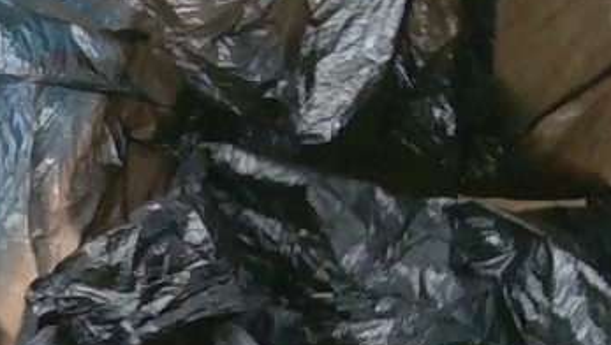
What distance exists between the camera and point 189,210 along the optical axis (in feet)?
0.450

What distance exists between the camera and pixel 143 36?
0.546 ft

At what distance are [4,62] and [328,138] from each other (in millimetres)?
74

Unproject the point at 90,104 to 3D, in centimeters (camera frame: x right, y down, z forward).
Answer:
(-4.7, -1.5, 16.2)

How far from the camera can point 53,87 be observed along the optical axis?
6.43 inches

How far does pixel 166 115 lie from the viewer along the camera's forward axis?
0.548 feet

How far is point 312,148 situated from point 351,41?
2.4 cm

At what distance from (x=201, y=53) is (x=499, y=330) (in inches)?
3.29

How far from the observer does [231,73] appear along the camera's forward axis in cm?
16.7

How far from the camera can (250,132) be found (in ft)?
0.553

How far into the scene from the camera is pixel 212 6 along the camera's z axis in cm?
16.6

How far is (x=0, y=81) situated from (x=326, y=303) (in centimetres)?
8.7

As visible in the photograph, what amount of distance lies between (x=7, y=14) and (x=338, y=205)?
8.5 centimetres

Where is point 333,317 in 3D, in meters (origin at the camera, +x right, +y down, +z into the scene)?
(0.005, 0.029, 0.153)

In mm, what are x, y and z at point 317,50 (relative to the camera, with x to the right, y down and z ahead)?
(2, -26, 170)

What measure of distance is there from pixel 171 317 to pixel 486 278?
66 millimetres

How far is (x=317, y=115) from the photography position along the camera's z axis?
16.9 centimetres

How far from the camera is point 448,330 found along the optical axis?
0.155 m
